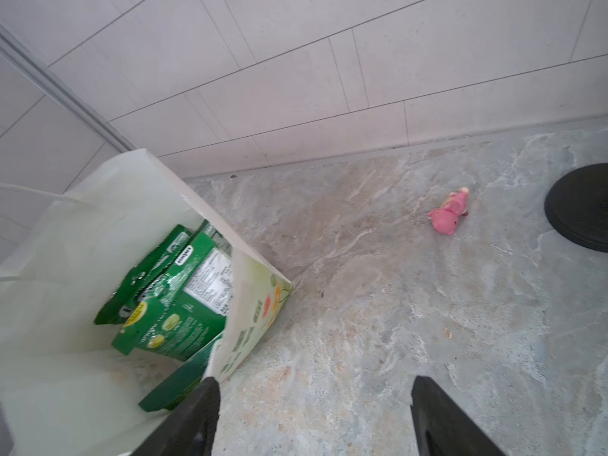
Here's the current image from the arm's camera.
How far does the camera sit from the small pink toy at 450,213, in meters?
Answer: Roughly 0.343 meters
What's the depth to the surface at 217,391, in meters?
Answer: Roughly 0.090 meters
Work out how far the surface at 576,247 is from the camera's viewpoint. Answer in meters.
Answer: Roughly 0.286 meters
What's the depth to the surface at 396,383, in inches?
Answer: Roughly 11.4 inches
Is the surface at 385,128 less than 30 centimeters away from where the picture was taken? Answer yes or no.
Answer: No
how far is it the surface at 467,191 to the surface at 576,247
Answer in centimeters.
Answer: Roughly 13.1 centimeters
